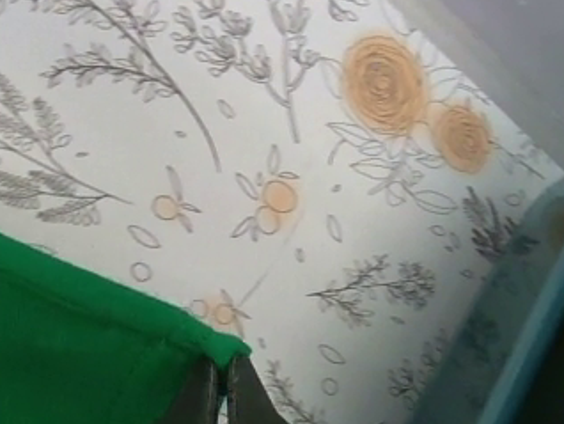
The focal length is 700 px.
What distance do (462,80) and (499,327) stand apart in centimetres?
10.2

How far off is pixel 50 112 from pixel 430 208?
5.76 inches

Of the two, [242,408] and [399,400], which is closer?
[242,408]

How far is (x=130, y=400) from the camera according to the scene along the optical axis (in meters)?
0.153

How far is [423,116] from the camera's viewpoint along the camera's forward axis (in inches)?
11.15

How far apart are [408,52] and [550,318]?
132mm

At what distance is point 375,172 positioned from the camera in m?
0.268

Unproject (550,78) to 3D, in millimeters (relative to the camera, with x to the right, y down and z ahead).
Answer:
(115, -57, 316)

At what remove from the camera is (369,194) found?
0.266 m

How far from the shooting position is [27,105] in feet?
0.697

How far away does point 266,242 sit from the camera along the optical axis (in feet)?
0.796

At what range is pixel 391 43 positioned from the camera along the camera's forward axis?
0.282 meters

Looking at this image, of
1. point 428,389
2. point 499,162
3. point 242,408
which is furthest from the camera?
point 499,162

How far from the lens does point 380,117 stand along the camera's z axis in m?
0.273

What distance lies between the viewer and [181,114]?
9.28 inches

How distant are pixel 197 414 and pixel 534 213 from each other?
0.224m

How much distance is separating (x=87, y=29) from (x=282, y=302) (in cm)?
11.1

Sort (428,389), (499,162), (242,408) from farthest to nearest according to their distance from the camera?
(499,162) > (428,389) > (242,408)

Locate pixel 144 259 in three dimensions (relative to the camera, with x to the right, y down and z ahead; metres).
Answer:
(-0.044, 0.016, 0.221)

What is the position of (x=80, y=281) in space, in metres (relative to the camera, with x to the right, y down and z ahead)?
(-0.046, 0.016, 0.157)

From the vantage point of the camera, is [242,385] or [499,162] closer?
[242,385]

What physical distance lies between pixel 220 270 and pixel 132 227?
33mm
